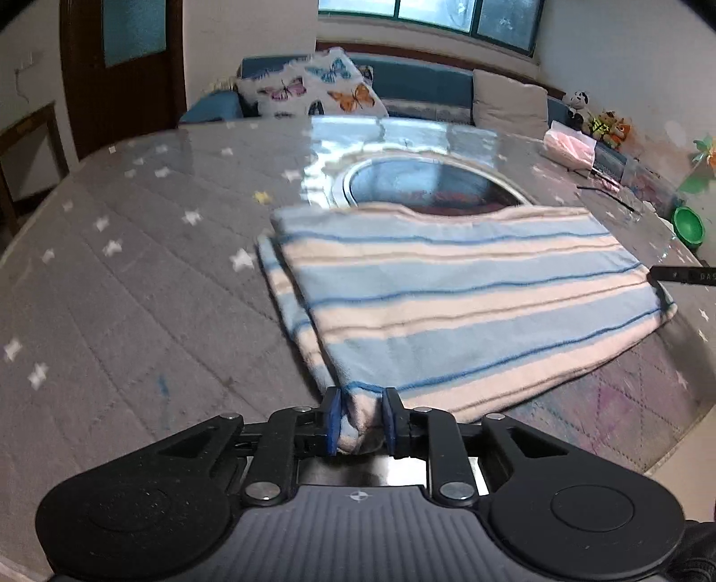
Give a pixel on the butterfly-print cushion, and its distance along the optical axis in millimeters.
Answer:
(313,87), 1292 millimeters

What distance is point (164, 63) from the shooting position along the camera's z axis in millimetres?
1369

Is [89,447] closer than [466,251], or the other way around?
[89,447]

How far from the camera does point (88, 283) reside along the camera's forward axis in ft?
0.743

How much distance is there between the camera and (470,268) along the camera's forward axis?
269mm

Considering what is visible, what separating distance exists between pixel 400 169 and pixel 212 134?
344 mm

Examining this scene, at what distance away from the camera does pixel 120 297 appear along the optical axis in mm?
220

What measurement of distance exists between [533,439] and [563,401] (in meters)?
0.152

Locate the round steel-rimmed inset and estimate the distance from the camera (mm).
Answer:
[428,187], 385 mm

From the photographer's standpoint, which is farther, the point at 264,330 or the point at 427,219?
the point at 427,219

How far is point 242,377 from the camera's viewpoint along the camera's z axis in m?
0.190

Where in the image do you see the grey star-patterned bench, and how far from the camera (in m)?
(134, 277), 0.236 m

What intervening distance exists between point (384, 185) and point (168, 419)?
0.335 meters

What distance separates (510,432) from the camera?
0.085 m

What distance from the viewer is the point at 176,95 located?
4.730ft

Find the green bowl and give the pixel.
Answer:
(689,226)

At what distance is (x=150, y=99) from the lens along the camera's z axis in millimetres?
1506

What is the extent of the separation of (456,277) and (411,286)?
0.150 ft

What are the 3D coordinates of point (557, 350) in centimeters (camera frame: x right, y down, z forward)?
(14.6, 2.5, 21.5)

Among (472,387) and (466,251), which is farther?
(466,251)

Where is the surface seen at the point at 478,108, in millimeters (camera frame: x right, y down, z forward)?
(745, -1318, 1710)
